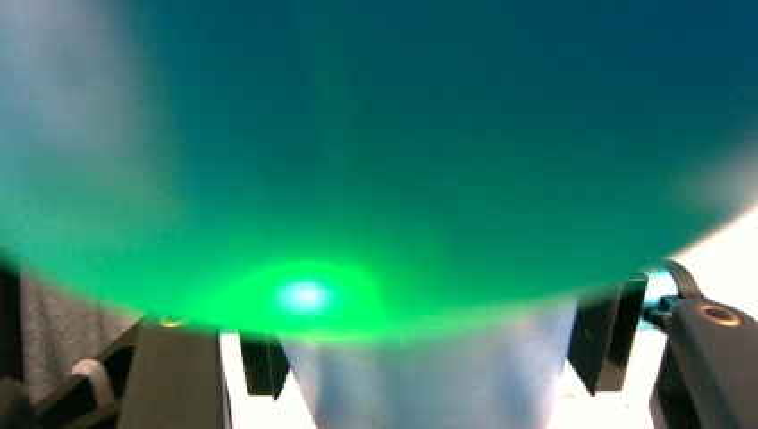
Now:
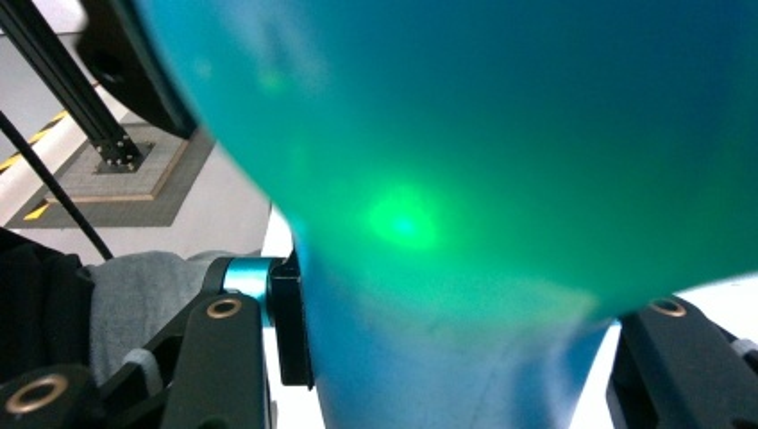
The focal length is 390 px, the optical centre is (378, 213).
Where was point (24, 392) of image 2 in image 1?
on the gripper
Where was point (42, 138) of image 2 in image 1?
out of view
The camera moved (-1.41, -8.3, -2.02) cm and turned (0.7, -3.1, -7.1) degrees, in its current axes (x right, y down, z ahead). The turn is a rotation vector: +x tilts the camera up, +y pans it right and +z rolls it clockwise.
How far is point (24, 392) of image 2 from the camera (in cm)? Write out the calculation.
Same point in image 1: it moves with the camera, so can't triangulate
Depth ≈ 5.2 cm
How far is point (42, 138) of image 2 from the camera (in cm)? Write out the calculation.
Same point in image 1: out of view, so can't triangulate
Depth ≈ 176.9 cm
